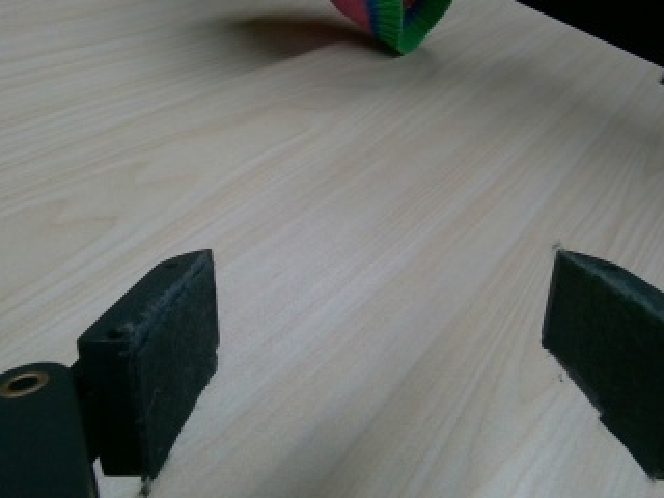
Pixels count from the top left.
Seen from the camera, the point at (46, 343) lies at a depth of 15.1 cm.
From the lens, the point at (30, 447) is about 5.2 cm away.
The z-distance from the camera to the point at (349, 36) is 33.4 cm.
